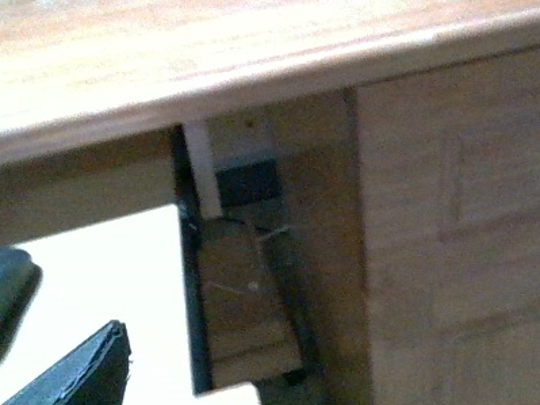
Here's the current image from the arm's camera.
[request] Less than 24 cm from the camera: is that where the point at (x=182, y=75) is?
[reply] Nope.
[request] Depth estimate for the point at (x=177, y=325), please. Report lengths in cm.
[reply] That's 25.4 cm.
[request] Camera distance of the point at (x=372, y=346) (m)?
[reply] About 0.487 m from the camera.
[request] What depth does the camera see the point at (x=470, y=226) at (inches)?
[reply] That's 16.8 in.
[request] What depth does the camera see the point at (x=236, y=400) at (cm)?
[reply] Maybe 19.3 cm.
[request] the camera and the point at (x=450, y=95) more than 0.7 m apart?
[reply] Nope.
